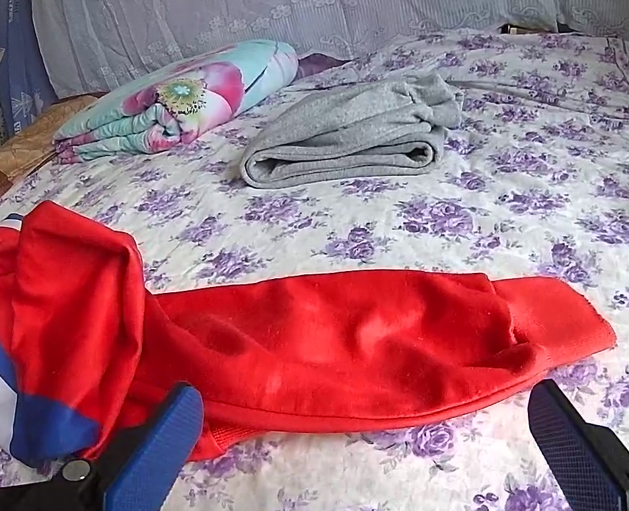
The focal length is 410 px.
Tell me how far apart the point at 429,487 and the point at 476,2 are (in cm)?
82.1

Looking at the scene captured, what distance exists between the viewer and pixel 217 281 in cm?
30.9

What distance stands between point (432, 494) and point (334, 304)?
4.98 inches

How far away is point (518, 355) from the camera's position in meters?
0.17

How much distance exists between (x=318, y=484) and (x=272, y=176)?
347 millimetres

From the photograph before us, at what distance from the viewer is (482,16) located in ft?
2.15

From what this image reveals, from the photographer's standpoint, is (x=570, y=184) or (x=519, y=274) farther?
(x=570, y=184)

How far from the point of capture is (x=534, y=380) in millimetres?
160

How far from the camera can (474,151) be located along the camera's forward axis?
0.45m

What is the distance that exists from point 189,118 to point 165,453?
616 millimetres

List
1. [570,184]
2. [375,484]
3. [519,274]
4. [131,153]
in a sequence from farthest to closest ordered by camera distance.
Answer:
[131,153]
[570,184]
[519,274]
[375,484]

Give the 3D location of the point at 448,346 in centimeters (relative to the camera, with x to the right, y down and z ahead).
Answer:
(7.0, 4.8, 20.3)

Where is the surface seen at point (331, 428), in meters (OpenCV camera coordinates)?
(0.006, 0.073, 0.161)

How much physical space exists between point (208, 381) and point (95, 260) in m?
0.12

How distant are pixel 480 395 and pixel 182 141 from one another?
607mm

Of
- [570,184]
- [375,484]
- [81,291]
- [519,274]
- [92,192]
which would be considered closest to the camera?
[375,484]

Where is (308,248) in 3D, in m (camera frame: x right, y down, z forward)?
(-0.004, -0.006, 0.321)

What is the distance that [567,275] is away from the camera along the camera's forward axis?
0.24m

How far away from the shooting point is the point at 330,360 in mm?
206

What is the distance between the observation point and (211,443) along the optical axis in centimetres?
16.9

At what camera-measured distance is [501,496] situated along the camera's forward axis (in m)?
0.13

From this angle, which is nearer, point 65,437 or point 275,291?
point 65,437
